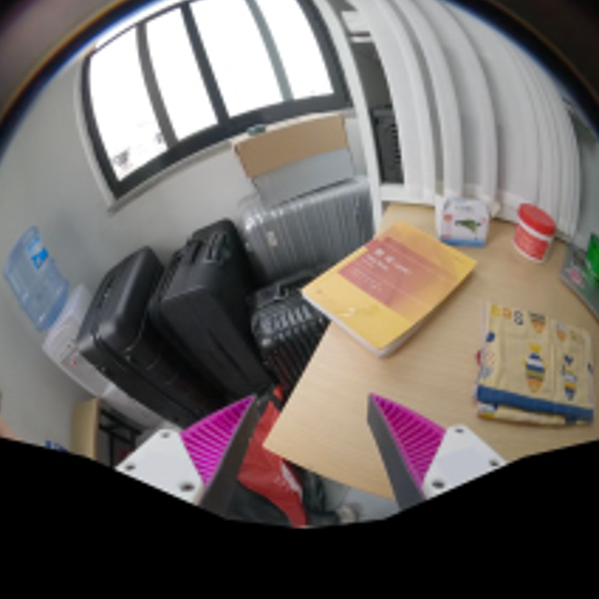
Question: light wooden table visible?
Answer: Yes.

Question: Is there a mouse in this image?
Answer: No.

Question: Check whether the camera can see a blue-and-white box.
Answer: Yes.

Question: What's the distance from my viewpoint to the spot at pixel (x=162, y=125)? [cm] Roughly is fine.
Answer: 68 cm.

